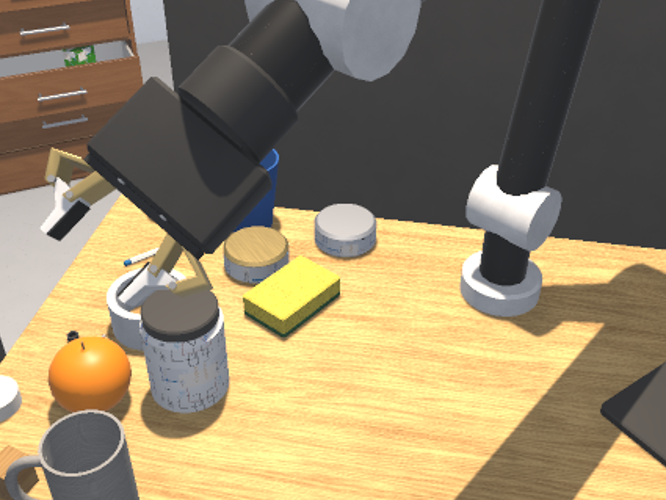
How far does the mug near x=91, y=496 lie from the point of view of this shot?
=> 68.7 centimeters.
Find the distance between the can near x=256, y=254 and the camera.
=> 102.0 centimeters.
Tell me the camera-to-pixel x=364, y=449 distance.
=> 82.2 centimeters.
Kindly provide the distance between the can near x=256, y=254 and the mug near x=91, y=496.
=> 40.4 centimeters.
